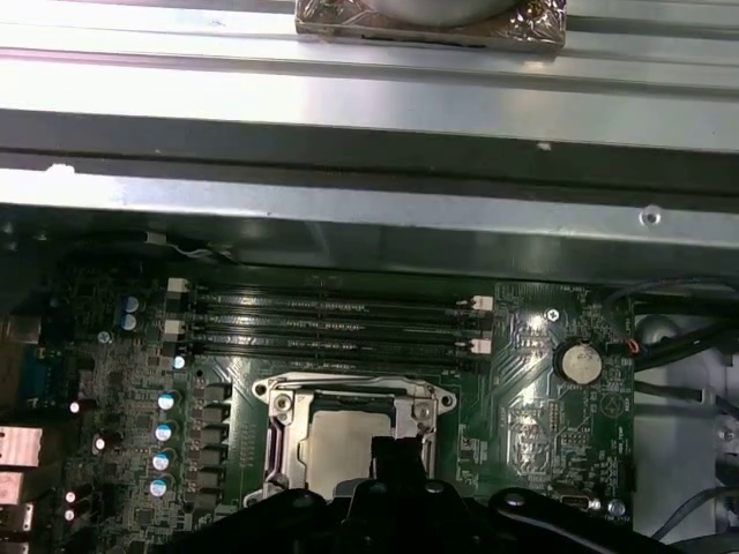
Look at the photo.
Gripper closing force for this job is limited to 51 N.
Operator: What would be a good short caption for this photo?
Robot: A black gripper reaches toward the processor socket of a circuit board inside a metal case.
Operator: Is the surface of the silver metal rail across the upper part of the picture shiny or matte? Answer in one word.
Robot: Shiny
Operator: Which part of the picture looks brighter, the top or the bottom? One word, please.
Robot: Top
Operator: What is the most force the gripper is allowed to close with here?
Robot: 51 N
Operator: Depth to the point seen at (283,432), please. [inches]
Robot: 8.8
Operator: What is the distance between the point seen at (283,432) and point (510,294), measured point to point (inches)?
Robot: 5.3
Operator: Between point (375,43) and point (704,362), how far is it (inches)?
Robot: 10.4
